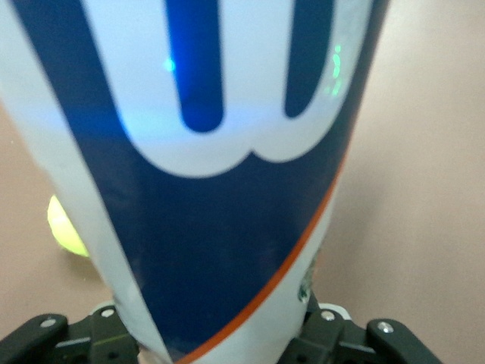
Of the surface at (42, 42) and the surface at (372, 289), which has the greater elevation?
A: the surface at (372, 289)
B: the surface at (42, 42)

B

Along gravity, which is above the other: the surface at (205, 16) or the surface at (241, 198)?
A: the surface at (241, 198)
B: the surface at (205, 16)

B

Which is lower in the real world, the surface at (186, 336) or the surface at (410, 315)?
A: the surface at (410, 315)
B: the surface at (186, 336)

A

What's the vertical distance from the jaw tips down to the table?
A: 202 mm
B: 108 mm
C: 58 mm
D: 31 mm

C

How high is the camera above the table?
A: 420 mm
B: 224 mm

B

